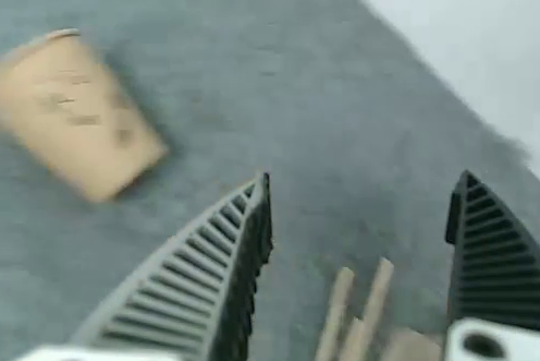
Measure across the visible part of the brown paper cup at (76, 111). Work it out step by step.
Actual span ≈ 6.6 cm
Opposite edges: (31, 153), (116, 77)
Apparent span = √((116 − 31)² + (153 − 77)²) = 114 px
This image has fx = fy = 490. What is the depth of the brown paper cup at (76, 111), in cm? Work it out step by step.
Depth = focal length × actual span / apparent span = 490 × 6.6 / 114 = 28.4 cm
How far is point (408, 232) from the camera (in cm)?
40.7
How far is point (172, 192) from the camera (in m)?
0.34
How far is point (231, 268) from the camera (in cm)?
9.7
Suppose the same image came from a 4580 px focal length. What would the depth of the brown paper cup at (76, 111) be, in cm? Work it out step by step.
Depth = focal length × actual span / apparent span = 4580 × 6.6 / 114 = 265.2 cm
